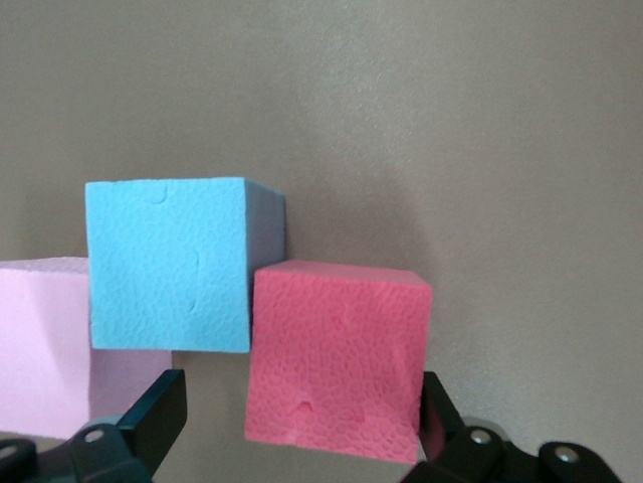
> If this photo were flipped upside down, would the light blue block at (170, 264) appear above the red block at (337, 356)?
no
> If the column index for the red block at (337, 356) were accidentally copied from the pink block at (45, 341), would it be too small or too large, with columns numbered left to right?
too small
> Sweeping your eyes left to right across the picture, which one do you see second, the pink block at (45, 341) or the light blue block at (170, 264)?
the light blue block
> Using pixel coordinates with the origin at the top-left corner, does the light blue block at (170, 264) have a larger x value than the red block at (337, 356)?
no
